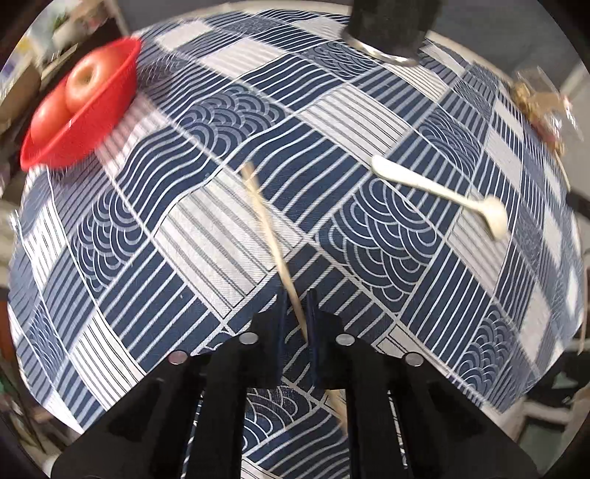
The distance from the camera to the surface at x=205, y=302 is 5.1 in.
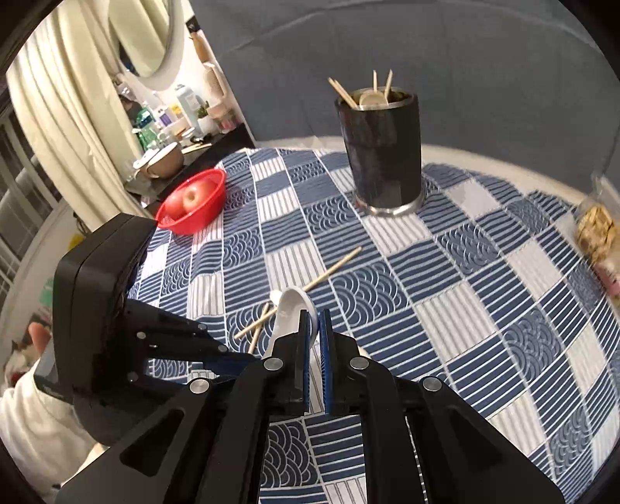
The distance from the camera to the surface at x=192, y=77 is 20.9 in.
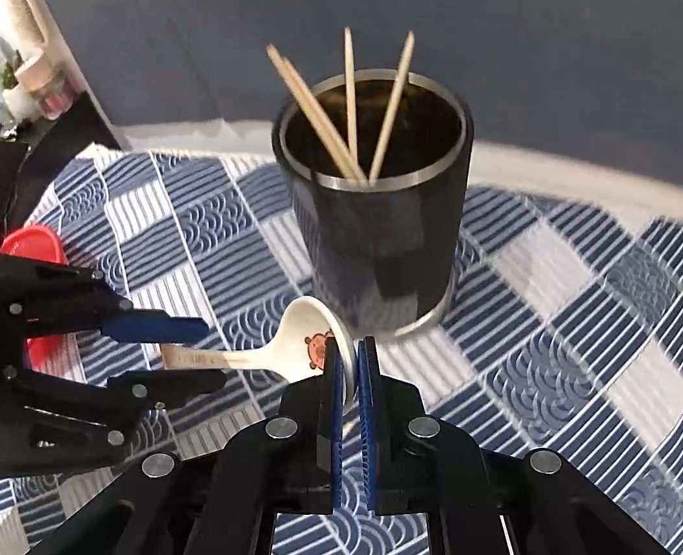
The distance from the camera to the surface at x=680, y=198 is 12.6 in.
